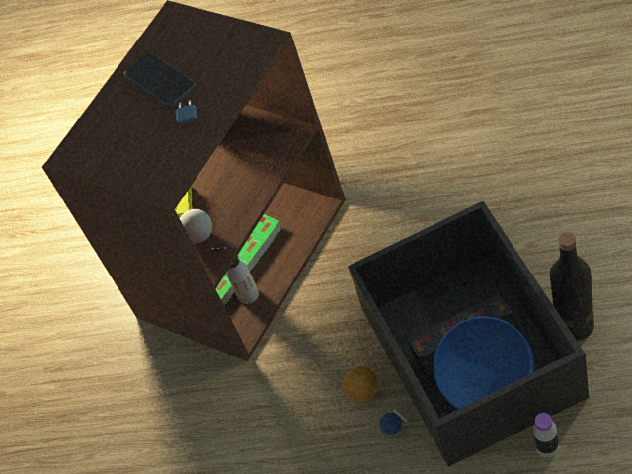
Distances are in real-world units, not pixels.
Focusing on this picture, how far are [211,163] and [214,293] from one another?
0.31 meters

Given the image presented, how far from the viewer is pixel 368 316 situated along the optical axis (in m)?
2.57

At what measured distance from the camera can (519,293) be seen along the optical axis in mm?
2537

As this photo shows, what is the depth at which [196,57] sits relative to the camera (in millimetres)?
2406

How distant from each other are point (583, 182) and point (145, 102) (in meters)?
0.96

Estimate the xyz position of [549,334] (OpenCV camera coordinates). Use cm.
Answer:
(44.8, 18.7, 244.4)

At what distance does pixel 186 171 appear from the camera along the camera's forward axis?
2.25 m

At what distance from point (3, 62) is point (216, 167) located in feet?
3.28

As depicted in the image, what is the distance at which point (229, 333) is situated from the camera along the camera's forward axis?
100.35 inches

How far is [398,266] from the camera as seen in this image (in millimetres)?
2557

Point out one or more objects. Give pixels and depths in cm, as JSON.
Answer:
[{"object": "bowl", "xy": [480, 359], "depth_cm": 245.4}, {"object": "bottle", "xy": [573, 288], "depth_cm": 234.9}]

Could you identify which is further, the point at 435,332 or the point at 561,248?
the point at 435,332

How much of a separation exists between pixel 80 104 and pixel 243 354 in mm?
910

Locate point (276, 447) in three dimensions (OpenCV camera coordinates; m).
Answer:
(-0.077, 0.415, 2.506)

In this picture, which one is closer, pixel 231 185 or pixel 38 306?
pixel 231 185

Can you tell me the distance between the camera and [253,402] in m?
2.58

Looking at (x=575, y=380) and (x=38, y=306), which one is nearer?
(x=575, y=380)

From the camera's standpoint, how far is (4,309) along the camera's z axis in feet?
9.34
